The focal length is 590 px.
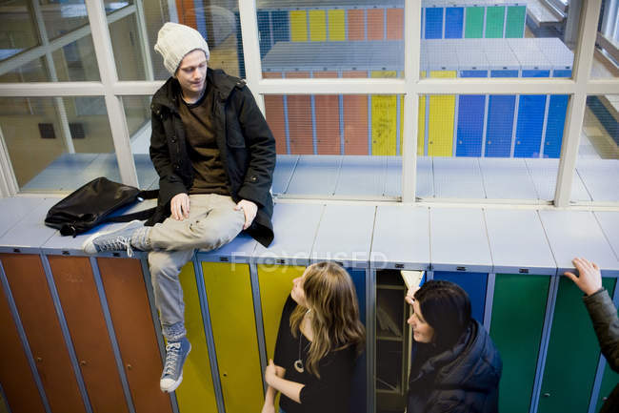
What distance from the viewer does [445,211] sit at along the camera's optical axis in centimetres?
325

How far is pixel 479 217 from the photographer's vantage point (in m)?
3.17

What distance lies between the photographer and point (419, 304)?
2.50 m

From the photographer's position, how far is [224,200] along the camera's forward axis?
3.09 metres

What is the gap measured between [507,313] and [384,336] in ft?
2.07

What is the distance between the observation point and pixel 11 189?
3.72 meters

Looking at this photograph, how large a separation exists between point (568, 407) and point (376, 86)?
1.94 metres

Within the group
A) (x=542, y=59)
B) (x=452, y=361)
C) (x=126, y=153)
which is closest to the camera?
(x=452, y=361)

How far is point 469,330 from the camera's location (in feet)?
8.03

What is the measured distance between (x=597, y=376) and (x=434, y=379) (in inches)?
42.2

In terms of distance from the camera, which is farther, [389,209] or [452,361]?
[389,209]

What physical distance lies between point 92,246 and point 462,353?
72.2 inches

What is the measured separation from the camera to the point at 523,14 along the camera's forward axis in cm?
281

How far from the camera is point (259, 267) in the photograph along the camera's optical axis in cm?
303

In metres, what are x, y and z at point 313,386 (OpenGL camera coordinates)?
(0.02, -0.84, -2.76)

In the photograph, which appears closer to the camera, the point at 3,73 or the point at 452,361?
the point at 452,361

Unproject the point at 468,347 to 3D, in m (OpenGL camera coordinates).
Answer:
(0.64, -0.57, -2.40)

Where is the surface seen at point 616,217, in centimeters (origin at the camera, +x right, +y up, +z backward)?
(160, -6, -309)

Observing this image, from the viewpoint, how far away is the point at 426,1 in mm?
2861

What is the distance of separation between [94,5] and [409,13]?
163cm

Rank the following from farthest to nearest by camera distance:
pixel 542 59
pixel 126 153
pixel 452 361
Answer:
pixel 126 153 → pixel 542 59 → pixel 452 361

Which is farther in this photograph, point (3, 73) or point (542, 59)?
point (3, 73)

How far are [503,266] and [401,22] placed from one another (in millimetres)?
1273
